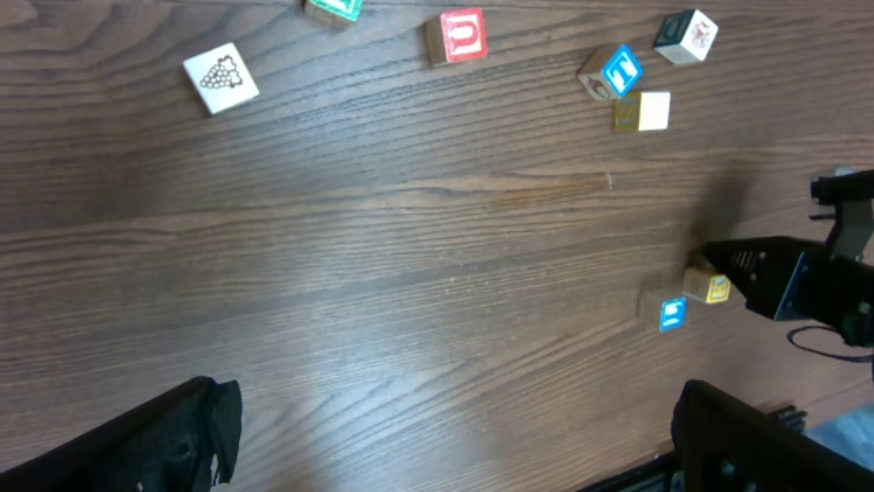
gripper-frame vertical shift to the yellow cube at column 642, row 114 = 11 mm up.
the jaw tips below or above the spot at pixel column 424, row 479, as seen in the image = Above.
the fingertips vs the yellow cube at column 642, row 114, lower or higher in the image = Lower.
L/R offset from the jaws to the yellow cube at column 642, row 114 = 166 mm right.
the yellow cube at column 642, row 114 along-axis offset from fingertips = 299 mm.
